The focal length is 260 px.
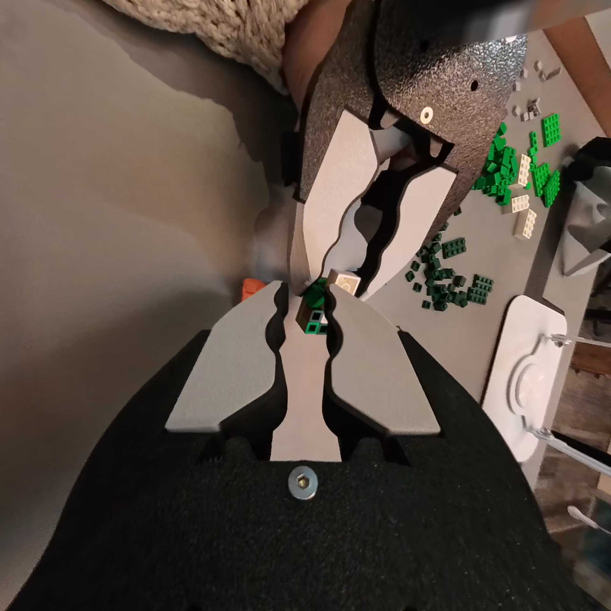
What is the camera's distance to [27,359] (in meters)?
0.140

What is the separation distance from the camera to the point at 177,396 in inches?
2.74

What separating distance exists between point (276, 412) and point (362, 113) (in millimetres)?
121

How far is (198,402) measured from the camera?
0.224 ft

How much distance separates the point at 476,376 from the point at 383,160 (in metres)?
0.295

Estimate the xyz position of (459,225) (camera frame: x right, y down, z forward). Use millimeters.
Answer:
(164, -85, 273)

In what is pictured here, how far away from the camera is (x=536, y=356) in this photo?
13.96 inches

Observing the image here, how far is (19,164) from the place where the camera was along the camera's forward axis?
0.428ft

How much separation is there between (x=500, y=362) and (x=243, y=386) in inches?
14.65

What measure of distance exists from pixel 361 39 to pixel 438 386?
0.126 m

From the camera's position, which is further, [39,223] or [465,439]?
[39,223]

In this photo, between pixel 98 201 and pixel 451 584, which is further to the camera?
pixel 98 201

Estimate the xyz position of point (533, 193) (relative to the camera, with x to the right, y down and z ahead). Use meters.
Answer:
(0.287, -0.142, 0.323)

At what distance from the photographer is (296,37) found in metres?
0.131

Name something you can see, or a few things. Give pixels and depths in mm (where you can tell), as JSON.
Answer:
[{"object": "white brick", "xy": [345, 281]}, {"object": "white tray", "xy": [529, 380], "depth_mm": 347}]

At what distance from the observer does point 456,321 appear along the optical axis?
28.9 cm

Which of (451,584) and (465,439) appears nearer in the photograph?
(451,584)

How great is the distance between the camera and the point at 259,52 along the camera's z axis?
0.476 feet
